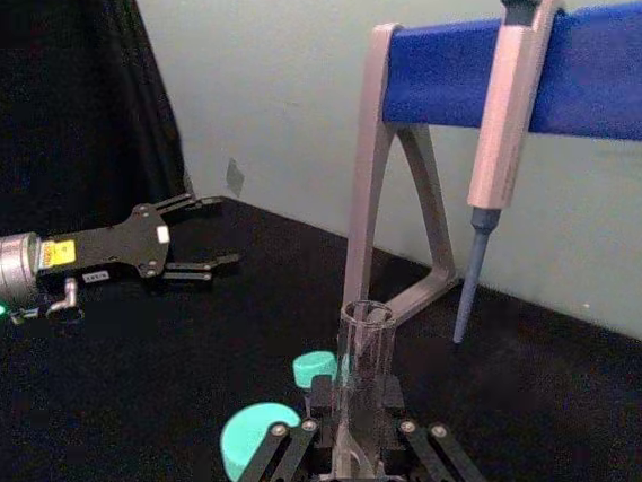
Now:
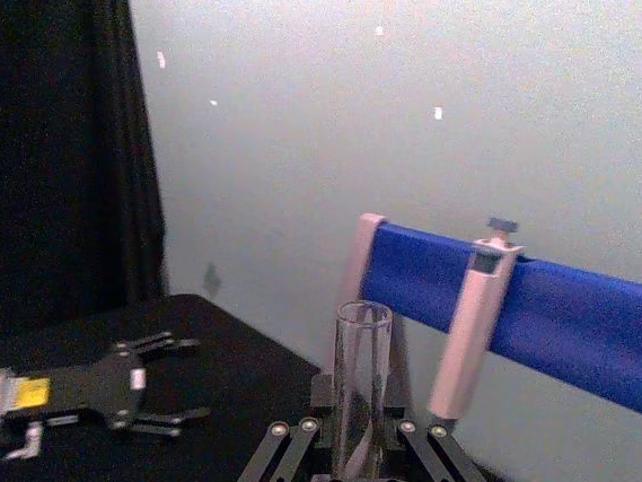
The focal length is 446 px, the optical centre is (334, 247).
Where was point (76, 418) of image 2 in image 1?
[107, 274]
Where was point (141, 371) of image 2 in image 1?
[166, 228]
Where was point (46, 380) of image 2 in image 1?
[73, 241]
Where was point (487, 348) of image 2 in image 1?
[528, 129]
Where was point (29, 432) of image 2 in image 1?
[66, 287]
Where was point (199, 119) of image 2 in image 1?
out of view
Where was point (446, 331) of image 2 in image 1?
[477, 126]
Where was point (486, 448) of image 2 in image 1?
[532, 283]
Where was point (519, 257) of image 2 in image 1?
[559, 10]
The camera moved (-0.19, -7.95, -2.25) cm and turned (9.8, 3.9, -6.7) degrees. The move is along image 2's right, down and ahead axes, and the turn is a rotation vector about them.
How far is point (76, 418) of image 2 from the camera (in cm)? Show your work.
Same point in image 1: (107, 274)
Lens distortion: small
Corrected for the turn = (107, 274) rotated by (-9.8, -3.9, 6.7) degrees = (56, 324)
Shift in y = 324 − 418 = -94 px
Pixels from centre = 324 − 247 = 77 px
Depth = (focal length × move down − pixels from centre × move ahead) ÷ shift = (446 × (-7.95) − 77 × (-2.25)) ÷ (-94) = (-3545.7 − (-173.25)) ÷ (-94) = -3372.45 ÷ (-94) = 35.9 cm
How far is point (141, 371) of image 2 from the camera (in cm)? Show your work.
Same point in image 1: (166, 228)
Lens distortion: small
Corrected for the turn = (166, 228) rotated by (-9.8, -3.9, 6.7) degrees = (129, 283)
Shift in y = 283 − 371 = -88 px
Pixels from centre = 283 − 247 = 36 px
Depth = (focal length × move down − pixels from centre × move ahead) ÷ shift = (446 × (-7.95) − 36 × (-2.25)) ÷ (-88) = (-3545.7 − (-81)) ÷ (-88) = -3464.7 ÷ (-88) = 39.4 cm
